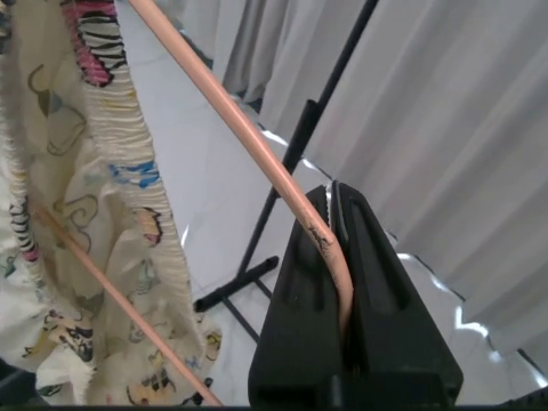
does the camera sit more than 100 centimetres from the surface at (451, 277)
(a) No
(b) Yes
b
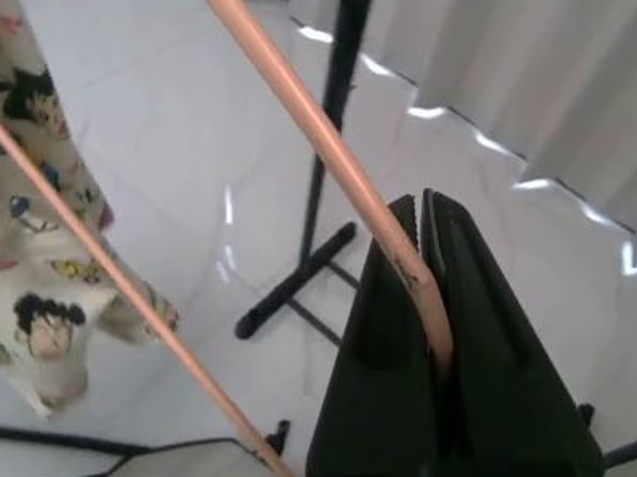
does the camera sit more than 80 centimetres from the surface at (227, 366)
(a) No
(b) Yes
b
